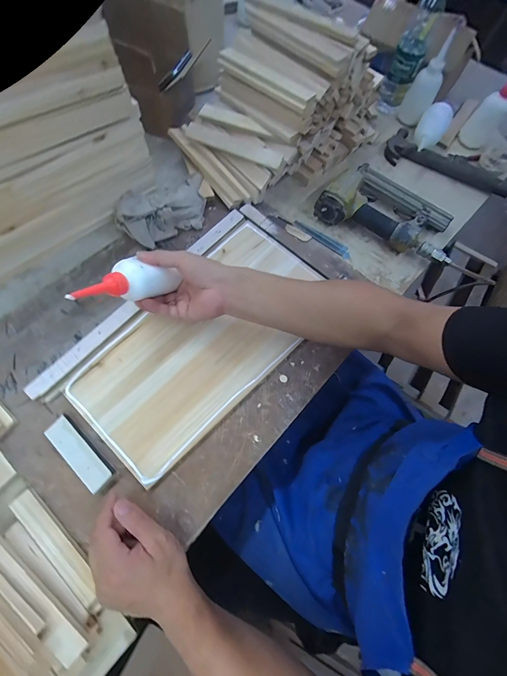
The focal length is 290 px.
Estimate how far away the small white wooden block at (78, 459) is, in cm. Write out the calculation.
Opposite edges: (53, 423), (104, 486)
True size ~ 11.1 cm
Size in the image = sqrt((104 - 53)**2 + (486 - 423)**2) = 81 px
Depth = focal length * true size / size in the image = 290 * 11.1 / 81 = 39.7 cm
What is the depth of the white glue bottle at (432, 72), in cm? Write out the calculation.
Opposite edges: (456, 26), (399, 122)
True size ~ 23.6 cm
Size in the image = sqrt((456 - 399)**2 + (122 - 26)**2) = 112 px
Depth = focal length * true size / size in the image = 290 * 23.6 / 112 = 61.1 cm
